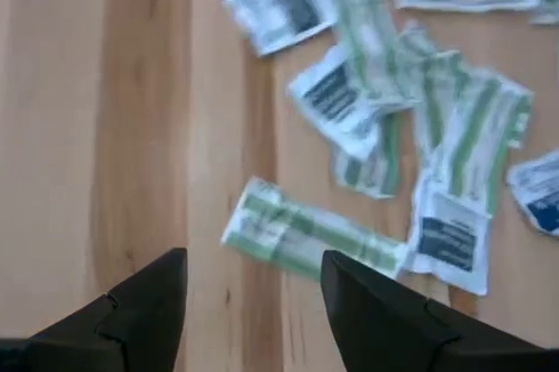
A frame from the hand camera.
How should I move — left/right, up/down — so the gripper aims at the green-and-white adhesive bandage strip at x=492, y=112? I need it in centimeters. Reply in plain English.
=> Before approaching the green-and-white adhesive bandage strip at x=492, y=112, the arm must first move 14.1 centimetres right and 3.6 centimetres up.
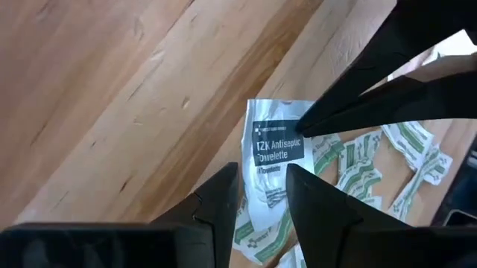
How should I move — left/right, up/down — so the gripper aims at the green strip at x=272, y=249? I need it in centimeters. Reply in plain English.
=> Before approaching the green strip at x=272, y=249, the arm must first move 0.7 centimetres right and 4.3 centimetres down.
